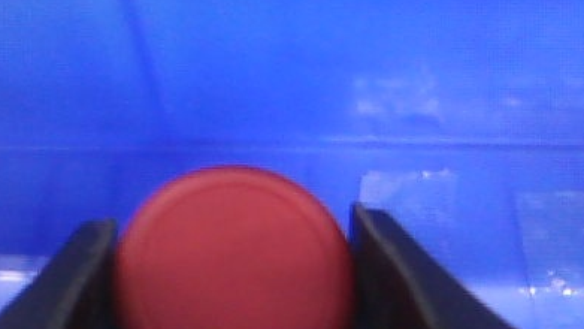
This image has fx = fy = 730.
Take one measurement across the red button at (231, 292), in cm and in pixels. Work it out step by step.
Actual size ≈ 2.9 cm
Opposite edges: (115, 300), (353, 285)
Apparent size = √((353 - 115)² + (300 - 285)²) = 238 px
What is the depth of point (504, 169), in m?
0.24
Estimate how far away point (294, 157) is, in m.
0.24
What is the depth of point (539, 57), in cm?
19.2
